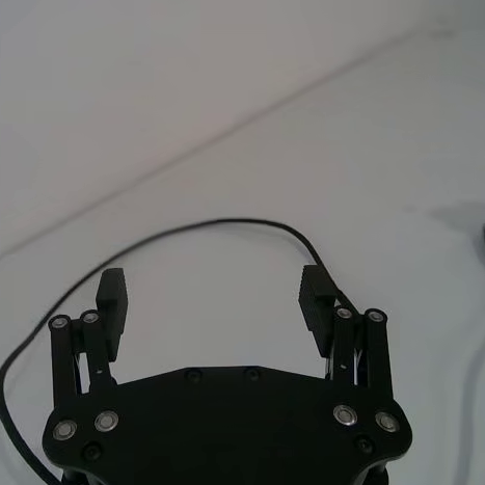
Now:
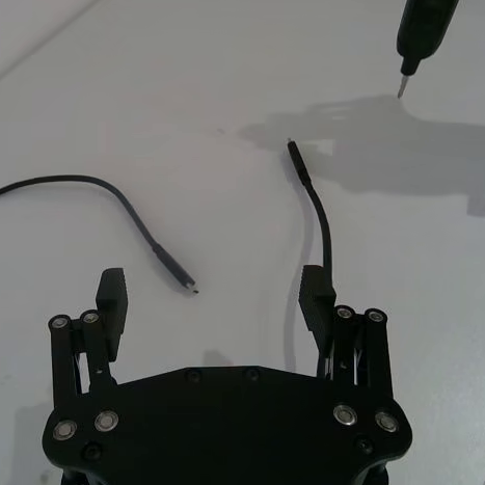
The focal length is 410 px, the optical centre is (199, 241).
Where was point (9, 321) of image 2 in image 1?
[201, 326]
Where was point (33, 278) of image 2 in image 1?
[225, 297]
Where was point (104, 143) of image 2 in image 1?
[298, 203]
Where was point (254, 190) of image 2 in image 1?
[442, 263]
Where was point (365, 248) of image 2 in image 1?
out of view
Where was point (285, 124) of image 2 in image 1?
[480, 210]
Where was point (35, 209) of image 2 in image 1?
[233, 244]
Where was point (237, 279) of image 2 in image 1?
[416, 338]
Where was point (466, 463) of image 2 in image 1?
out of view
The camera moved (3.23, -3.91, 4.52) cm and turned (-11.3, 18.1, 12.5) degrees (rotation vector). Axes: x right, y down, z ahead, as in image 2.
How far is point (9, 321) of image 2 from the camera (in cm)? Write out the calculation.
In image 1: (201, 326)
Lens distortion: small
Corrected for the turn = (201, 326) rotated by (11.3, -18.1, -12.5) degrees = (80, 258)
Disparity in x = 80 - 9 = 71 px
Pixels from centre = 80 - 199 = -119 px
Depth = (focal length * move right - pixels from centre * move ahead) / disparity = (410 * 3.23 - (-119) * 4.52) / 71 = (1324.3 - (-537.88)) / 71 = 1862.18 / 71 = 26.2 cm
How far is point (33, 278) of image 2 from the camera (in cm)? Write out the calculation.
In image 1: (225, 297)
Lens distortion: small
Corrected for the turn = (225, 297) rotated by (11.3, -18.1, -12.5) degrees = (97, 224)
Disparity in x = 97 - 33 = 64 px
Pixels from centre = 97 - 199 = -102 px
Depth = (focal length * move right - pixels from centre * move ahead) / disparity = (410 * 3.23 - (-102) * 4.52) / 64 = (1324.3 - (-461.04)) / 64 = 1785.34 / 64 = 27.9 cm
